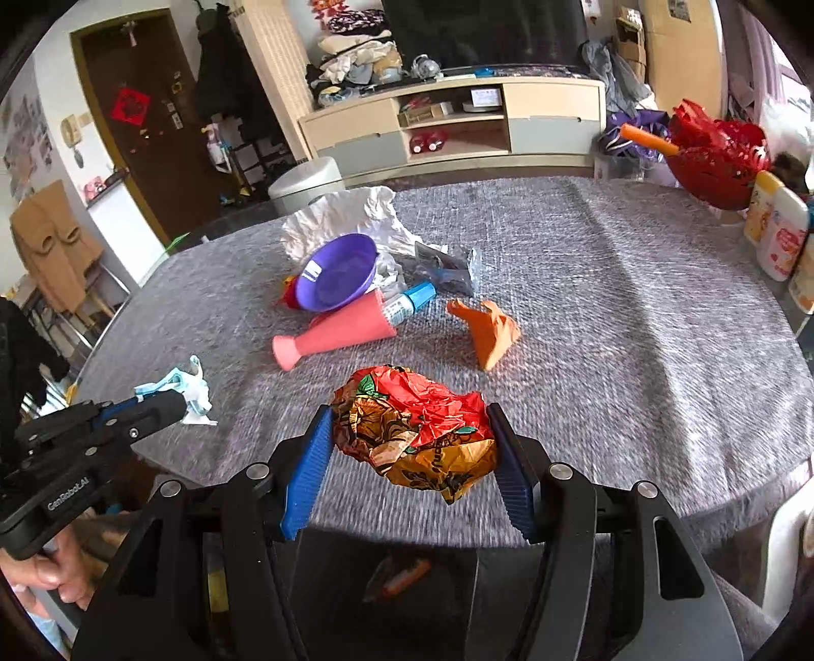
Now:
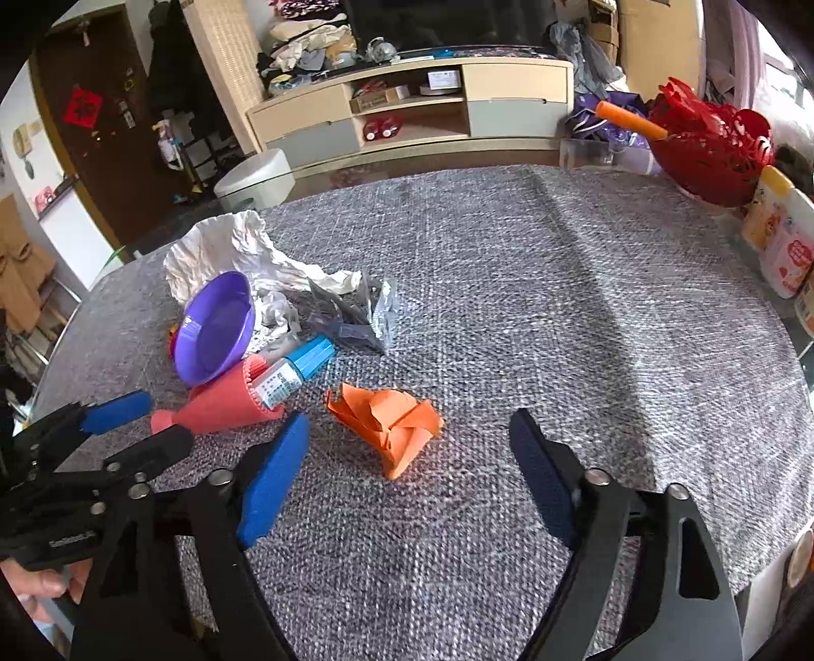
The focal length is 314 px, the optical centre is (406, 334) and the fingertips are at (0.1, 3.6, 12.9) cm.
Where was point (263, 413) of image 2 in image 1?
[389, 330]
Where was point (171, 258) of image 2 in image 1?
[293, 222]
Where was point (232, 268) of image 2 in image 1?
[354, 231]
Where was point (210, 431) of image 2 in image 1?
[327, 351]
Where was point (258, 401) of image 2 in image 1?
[387, 319]
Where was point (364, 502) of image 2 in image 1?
[464, 388]
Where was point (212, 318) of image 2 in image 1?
[330, 269]
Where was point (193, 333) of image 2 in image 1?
[315, 278]
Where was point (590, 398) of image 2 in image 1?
[616, 326]
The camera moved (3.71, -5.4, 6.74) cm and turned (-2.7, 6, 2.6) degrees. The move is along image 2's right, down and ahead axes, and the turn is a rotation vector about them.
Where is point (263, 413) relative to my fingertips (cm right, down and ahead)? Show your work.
Match in image 1: (389, 330)
Lens distortion: too large to triangulate
Estimated depth ≈ 14.5 cm
Right of the camera ≈ -7.3 cm
Down from the camera ≈ 4.0 cm
From the fingertips = (right, down, depth) - fingertips = (-7.3, 4.0, 14.5) - (0.1, 3.6, 12.9) = (-7.4, 0.4, 1.6) cm
Would closing now pinch that exact spot? no
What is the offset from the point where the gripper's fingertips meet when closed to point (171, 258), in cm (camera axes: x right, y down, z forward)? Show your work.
Match in image 1: (293, 222)
Lens distortion: too large to triangulate
Estimated depth ≈ 17.9 cm
Right of the camera ≈ -17.3 cm
Down from the camera ≈ -5.7 cm
From the fingertips = (right, down, depth) - fingertips = (-17.3, -5.7, 17.9) - (0.1, 3.6, 12.9) = (-17.4, -9.3, 5.0) cm
Would closing now pinch that exact spot? no
